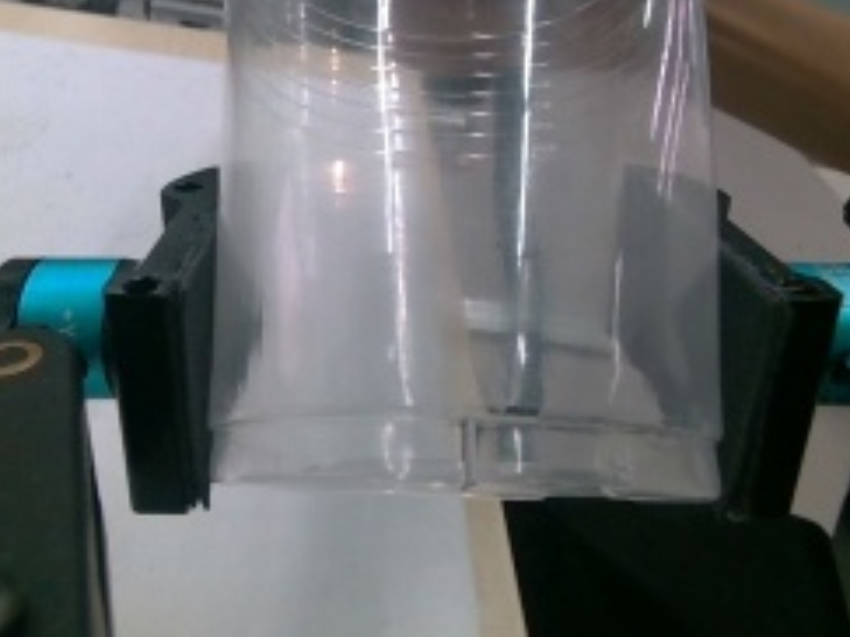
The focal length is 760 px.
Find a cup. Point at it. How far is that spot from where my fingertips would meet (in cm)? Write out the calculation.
Where the fingertips would meet: at (436, 260), depth ~ 11.2 cm
Cup: at (466, 148), depth ~ 7.8 cm
Forward = object depth - fingertip depth = 7.8 - 11.2 = -3.4 cm
Right of the fingertips ~ 0.0 cm
Down from the fingertips ~ -1.4 cm
Distance = sqrt(forward**2 + right**2 + down**2) = sqrt((-3.4)**2 + 0.0**2 + (-1.4)**2) = 3.7 cm
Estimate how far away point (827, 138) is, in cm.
32.3
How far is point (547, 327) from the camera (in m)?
0.077
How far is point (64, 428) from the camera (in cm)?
6.2
